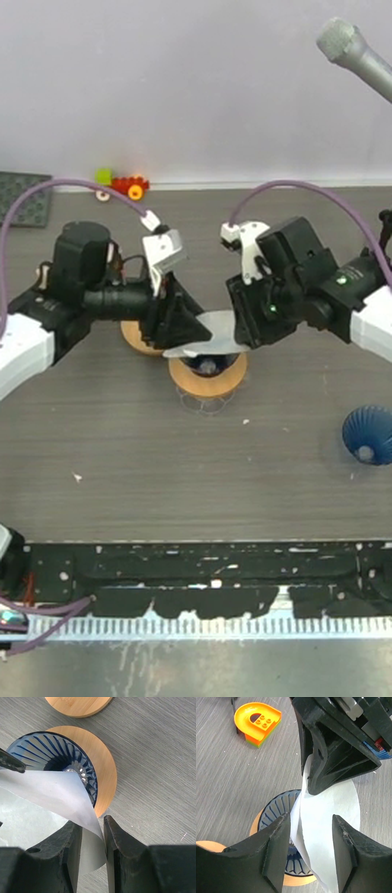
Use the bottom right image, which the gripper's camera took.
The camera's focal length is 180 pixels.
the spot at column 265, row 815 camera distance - 194 mm
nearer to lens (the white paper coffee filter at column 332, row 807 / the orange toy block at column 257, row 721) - The white paper coffee filter
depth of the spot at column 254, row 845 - 82 mm
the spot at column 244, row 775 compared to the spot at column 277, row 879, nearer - The spot at column 277, row 879
